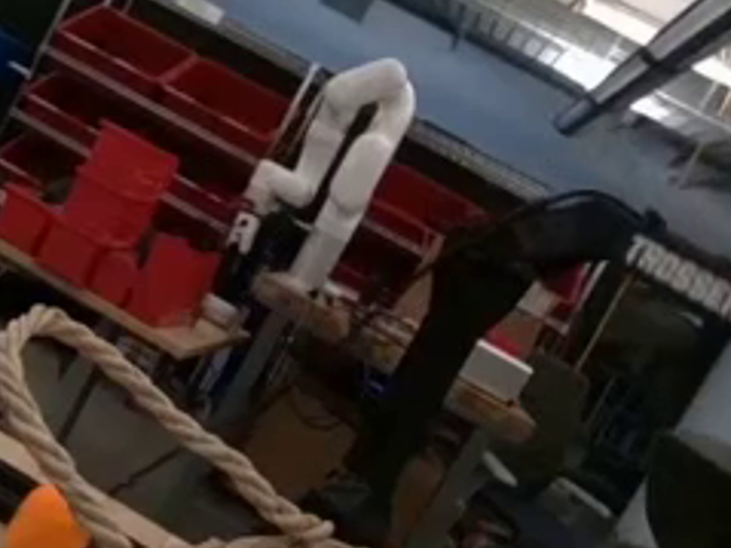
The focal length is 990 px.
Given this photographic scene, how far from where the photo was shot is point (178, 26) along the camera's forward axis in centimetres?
467.2

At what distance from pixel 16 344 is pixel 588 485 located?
461.0 cm

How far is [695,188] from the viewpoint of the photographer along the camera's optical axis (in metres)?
5.392

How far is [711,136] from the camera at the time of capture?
206.71 inches

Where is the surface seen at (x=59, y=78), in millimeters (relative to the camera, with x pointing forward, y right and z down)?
(4567, -1449, -926)

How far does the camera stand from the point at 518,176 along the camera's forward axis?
5282 mm

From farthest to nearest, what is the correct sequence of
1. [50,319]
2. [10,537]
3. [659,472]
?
[10,537] → [50,319] → [659,472]

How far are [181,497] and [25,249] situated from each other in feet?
4.370

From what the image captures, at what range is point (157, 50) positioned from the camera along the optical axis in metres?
4.597

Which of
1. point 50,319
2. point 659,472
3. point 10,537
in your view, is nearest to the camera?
point 659,472

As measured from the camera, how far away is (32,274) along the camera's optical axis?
2.335 meters

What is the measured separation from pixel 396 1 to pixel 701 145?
5.649ft

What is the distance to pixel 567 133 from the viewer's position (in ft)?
17.470

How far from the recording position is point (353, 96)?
8.184ft

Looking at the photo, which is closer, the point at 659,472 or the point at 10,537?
the point at 659,472

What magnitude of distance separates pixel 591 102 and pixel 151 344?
3.396 metres

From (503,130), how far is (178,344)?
3342 millimetres

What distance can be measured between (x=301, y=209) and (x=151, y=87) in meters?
2.271

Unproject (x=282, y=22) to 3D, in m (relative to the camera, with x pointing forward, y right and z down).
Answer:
(5.251, -0.449, -1.316)

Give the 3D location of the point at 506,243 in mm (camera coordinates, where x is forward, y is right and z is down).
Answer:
(799, 107, -23)

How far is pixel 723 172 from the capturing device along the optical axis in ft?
17.718

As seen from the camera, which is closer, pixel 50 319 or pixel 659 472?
pixel 659 472
